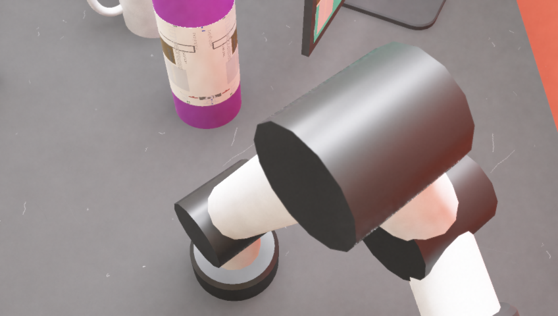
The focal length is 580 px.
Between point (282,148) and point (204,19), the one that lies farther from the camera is point (204,19).
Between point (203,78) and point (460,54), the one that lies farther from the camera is point (460,54).
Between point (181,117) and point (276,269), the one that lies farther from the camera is point (181,117).
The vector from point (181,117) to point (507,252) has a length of 37 centimeters.
